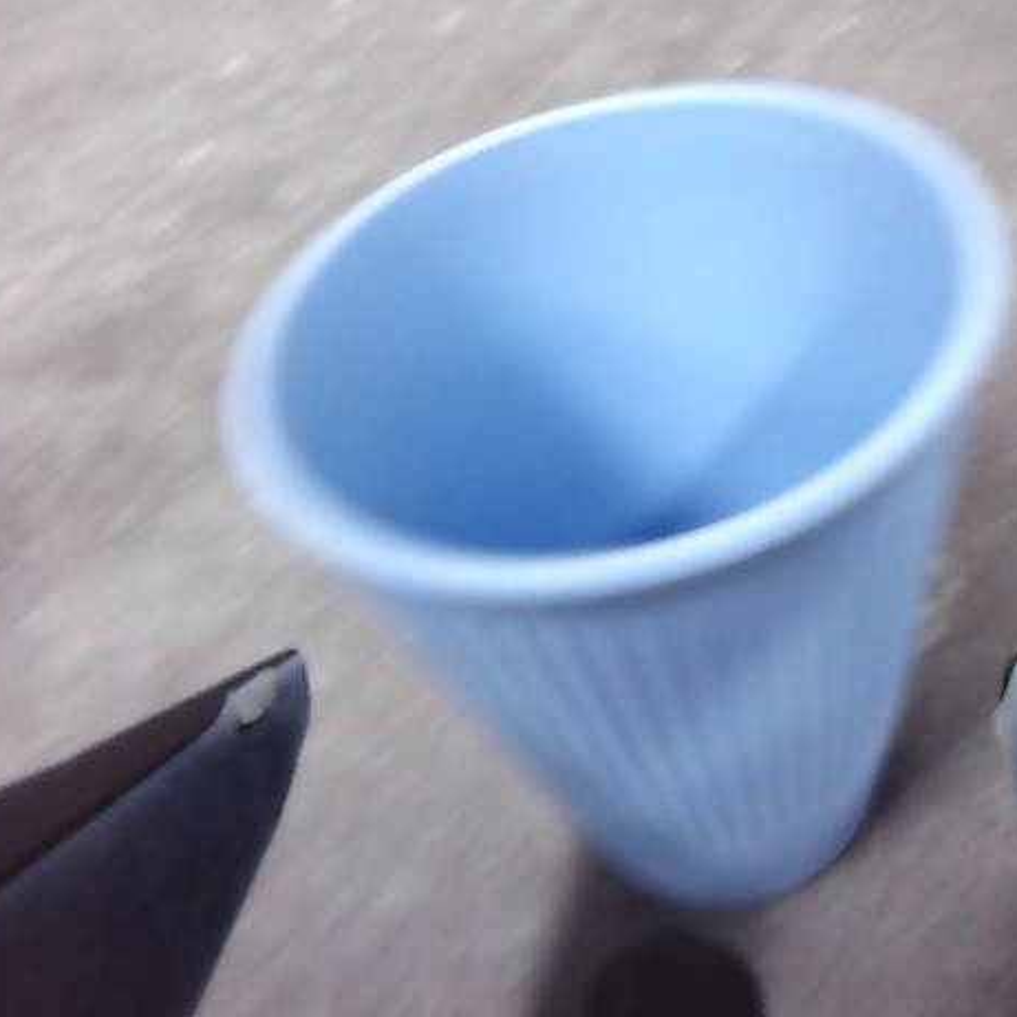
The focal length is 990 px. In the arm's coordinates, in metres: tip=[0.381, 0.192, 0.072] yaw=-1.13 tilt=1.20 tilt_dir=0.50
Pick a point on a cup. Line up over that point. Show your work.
Cup: at (609, 393)
Going straight down, the gripper lands at: (703, 866)
Gap right in the image ~ -0.004 m
Gap up in the image ~ 0.036 m
Image right, in the arm's axes = (cos(yaw), sin(yaw)) = (cos(-1.13), sin(-1.13)) = (0.427, -0.904)
Image up, in the arm's axes = (-sin(yaw), cos(yaw)) = (0.904, 0.427)
Move = gap right * image right + gap up * image up = -0.004 * (0.427, -0.904) + 0.036 * (0.904, 0.427) = (0.031, 0.019) m
Target = tip + move = (0.381, 0.192) + (0.031, 0.019) = (0.412, 0.211) m
Length of the move = sqrt(0.031**2 + 0.019**2) = 0.036 m
Lined up before the move (within 0.02 m)? 0.036 >= 0.02, so no
